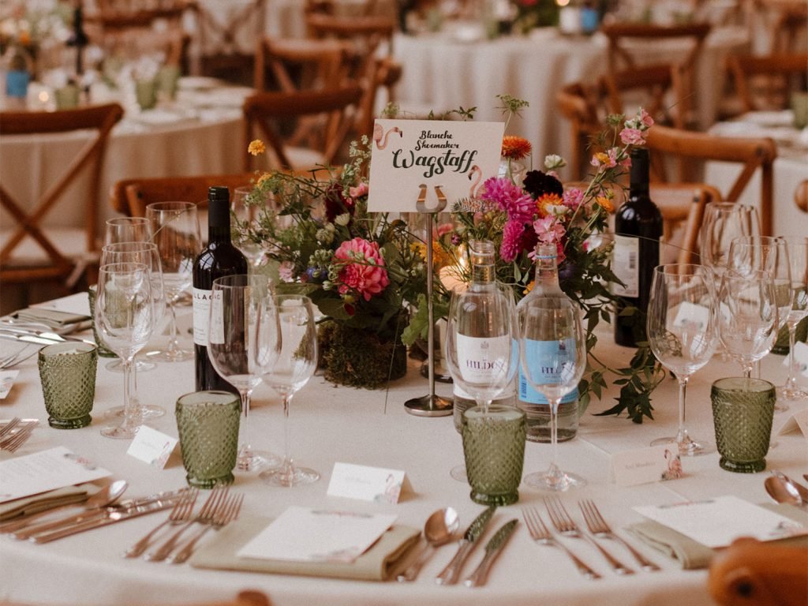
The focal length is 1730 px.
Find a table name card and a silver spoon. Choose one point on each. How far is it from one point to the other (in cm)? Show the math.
Table name card: pixel (431, 162), depth ≈ 225.2 cm
Silver spoon: pixel (88, 507), depth ≈ 196.4 cm
Offset across the image ≈ 57.3 cm
Depth offset = 225.2 − 196.4 = 28.8 cm
Distance = √(offset across the image² + depth offset²) = √(57.3² + 28.8²) = 64.1 cm
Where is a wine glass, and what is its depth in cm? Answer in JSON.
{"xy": [243, 346], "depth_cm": 206.3}
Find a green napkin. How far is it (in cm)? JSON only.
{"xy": [353, 570], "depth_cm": 179.8}
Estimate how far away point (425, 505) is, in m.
1.979
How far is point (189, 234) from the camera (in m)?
2.636
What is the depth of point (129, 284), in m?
2.190
